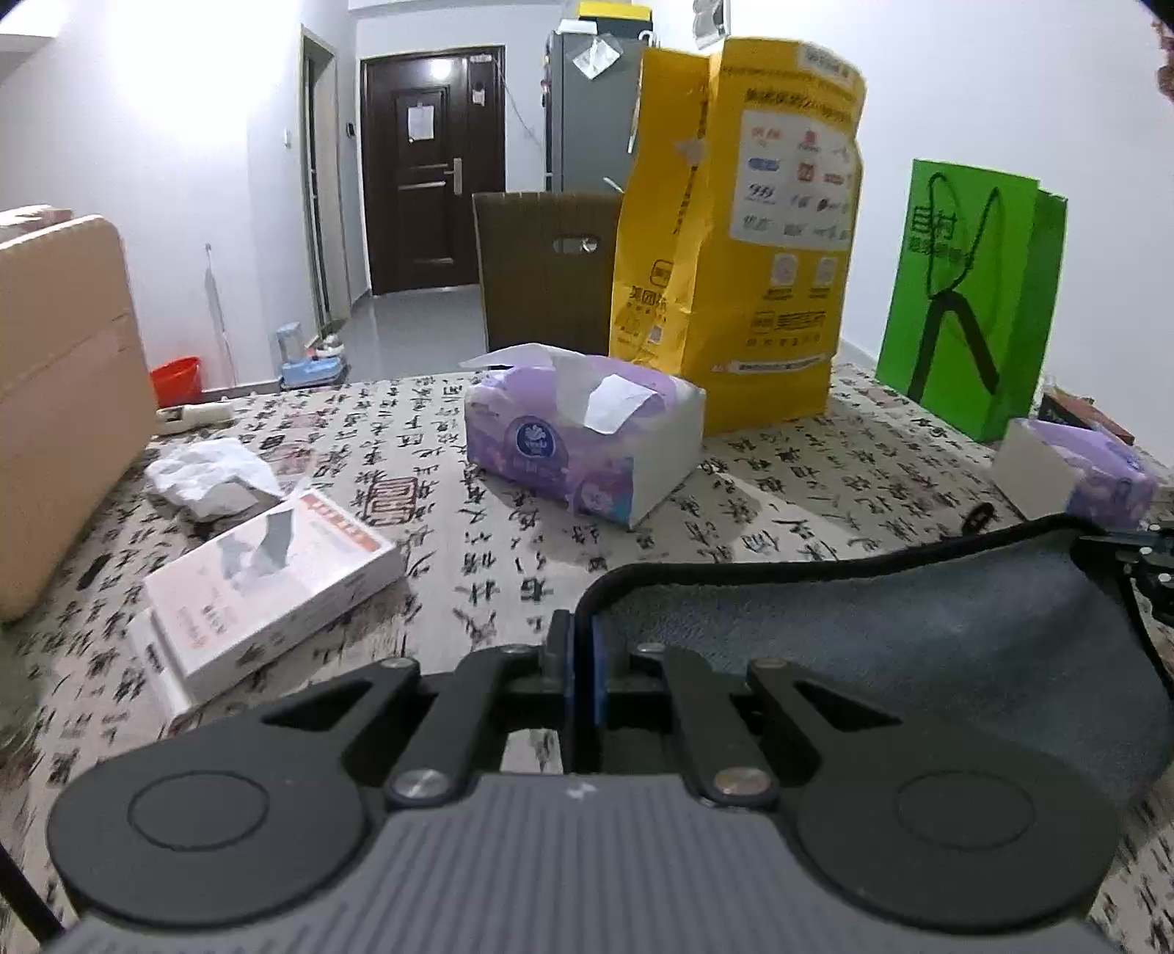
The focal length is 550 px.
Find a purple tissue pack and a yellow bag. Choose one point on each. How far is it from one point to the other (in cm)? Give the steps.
Purple tissue pack: pixel (605, 435), depth ≈ 29.1 cm
Yellow bag: pixel (743, 183), depth ≈ 30.5 cm
Offset across the image ≈ 19.3 cm
Depth offset = 30.5 − 29.1 = 1.4 cm
Total distance = √(offset across the image² + depth offset²) = √(19.3² + 1.4²) = 19.4 cm
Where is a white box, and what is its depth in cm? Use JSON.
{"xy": [238, 601], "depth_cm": 22.5}
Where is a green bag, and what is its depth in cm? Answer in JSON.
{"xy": [972, 306], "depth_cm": 41.2}
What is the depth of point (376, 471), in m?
0.37
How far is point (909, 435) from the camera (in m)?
0.44
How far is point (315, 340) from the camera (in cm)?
292.4
